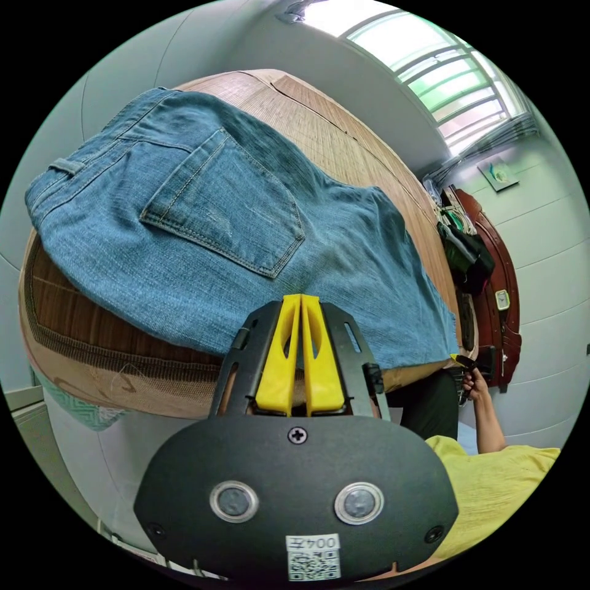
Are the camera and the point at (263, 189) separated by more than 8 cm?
yes
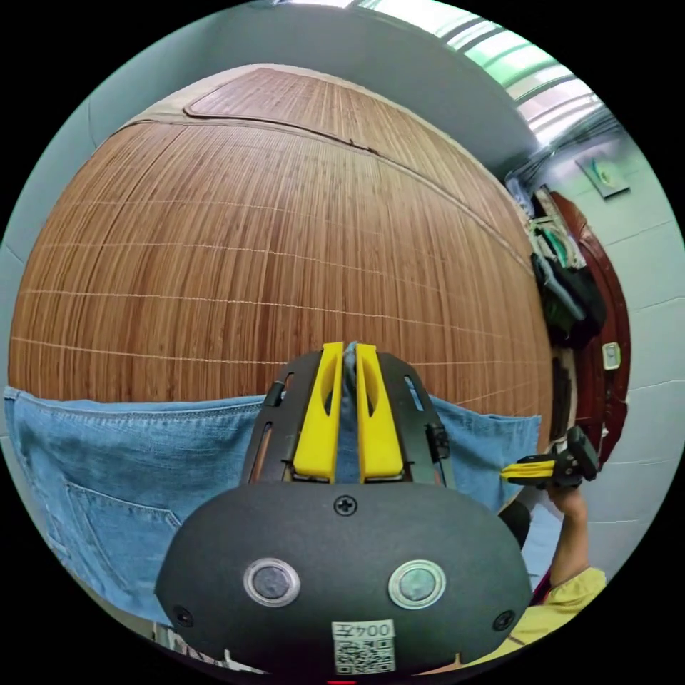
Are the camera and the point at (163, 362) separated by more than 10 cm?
yes
